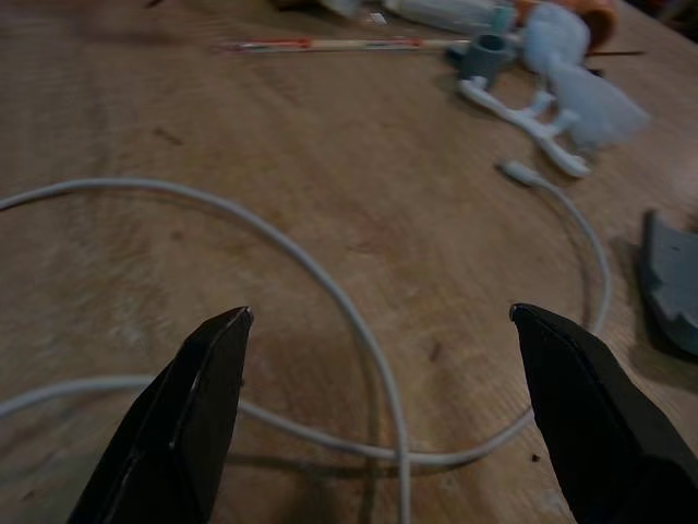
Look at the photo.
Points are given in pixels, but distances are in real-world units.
The estimated distance from point 283,490 to point 140,194 is 0.140m.
The estimated depth of point 183,144 from the camera is 0.227m.
The vector from point 213,407 to point 445,179 has a length of 0.193m.
Between point 668,36 and point 57,257, the one closer to the camera is point 57,257.
From the lens, point 283,490 is about 0.134m away.
